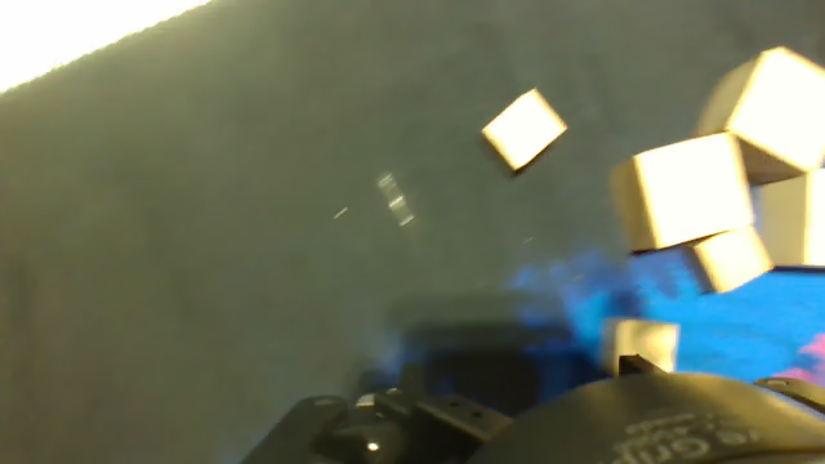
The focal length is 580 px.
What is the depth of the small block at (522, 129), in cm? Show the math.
Real size ≈ 3.1 cm
Opposite edges: (505, 109), (542, 152)
Size in the image = √((542 - 505)² + (152 - 109)²) = 57 px
Depth = focal length · real size / size in the image = 580 · 3.1 / 57 = 31.5 cm
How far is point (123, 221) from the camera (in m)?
0.345
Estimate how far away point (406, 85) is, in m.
0.352
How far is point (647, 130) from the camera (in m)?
0.353
